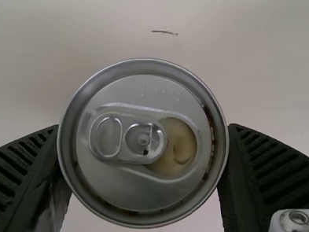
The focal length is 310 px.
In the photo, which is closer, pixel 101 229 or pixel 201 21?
pixel 101 229

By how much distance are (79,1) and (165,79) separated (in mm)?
181

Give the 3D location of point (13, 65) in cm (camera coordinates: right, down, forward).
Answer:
(-11.3, -4.0, 24.8)

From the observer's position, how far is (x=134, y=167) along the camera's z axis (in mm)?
107

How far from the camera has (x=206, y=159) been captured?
0.351ft

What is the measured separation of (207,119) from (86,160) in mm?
45

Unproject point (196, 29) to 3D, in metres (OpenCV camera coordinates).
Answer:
(0.037, -0.075, 0.263)

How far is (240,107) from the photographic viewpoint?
0.849ft

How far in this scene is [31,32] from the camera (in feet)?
0.828

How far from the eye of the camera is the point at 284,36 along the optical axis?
0.269 metres

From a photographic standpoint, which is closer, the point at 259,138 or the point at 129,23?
the point at 259,138

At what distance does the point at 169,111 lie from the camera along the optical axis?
0.110 meters

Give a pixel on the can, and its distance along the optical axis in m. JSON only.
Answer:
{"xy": [144, 149], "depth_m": 0.105}

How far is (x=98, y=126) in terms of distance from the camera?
0.352ft

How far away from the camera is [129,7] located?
0.261 m

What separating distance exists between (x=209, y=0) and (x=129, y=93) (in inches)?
7.50

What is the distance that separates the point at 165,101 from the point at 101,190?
0.038 metres

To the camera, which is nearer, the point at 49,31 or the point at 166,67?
the point at 166,67
